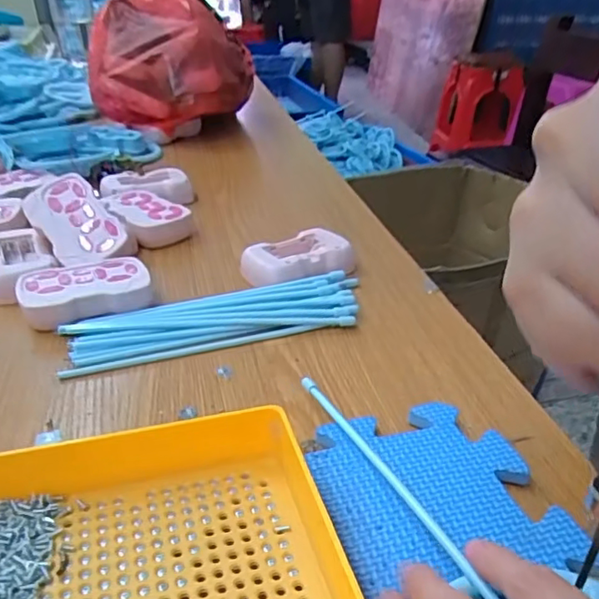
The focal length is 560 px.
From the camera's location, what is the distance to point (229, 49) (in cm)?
80.4

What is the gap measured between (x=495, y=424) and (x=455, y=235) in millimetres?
1369

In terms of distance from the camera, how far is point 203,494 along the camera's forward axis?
9.29 inches

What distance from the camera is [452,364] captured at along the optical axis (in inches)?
14.29

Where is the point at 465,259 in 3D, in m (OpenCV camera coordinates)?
(0.467, -0.088, 1.628)

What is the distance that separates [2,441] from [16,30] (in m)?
1.35

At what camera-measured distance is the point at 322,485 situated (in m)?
0.26

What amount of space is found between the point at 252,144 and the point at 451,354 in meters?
0.56

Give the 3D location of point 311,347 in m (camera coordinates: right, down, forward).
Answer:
(0.009, 0.036, 0.379)

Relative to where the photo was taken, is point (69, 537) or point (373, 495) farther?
point (373, 495)

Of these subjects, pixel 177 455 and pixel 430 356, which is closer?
pixel 177 455

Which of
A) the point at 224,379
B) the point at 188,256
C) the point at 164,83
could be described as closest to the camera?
the point at 224,379

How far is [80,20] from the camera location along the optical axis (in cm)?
128.5

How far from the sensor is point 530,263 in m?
0.14

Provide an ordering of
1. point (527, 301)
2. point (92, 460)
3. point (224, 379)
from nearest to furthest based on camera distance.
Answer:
point (527, 301) < point (92, 460) < point (224, 379)

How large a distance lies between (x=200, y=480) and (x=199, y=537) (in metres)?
0.04

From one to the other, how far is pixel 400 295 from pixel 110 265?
0.718 ft

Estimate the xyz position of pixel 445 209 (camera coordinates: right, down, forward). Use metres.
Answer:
(0.402, -0.219, 1.624)

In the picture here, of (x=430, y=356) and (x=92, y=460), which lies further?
(x=430, y=356)

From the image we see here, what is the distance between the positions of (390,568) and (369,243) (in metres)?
0.35

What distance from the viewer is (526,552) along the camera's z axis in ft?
0.72

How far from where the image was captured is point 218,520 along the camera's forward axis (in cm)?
22.3

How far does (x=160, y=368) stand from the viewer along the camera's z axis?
14.00 inches
